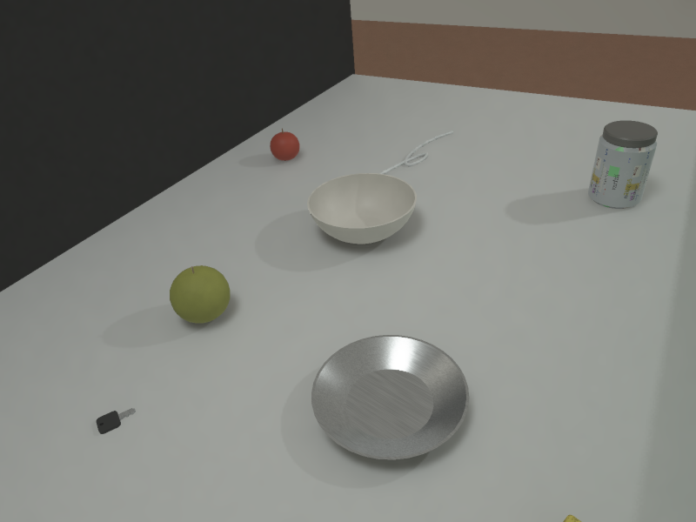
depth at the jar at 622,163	84.0 centimeters
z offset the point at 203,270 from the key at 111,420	10.5 centimeters
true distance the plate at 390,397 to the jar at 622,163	54.1 centimeters
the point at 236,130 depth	120.3 centimeters
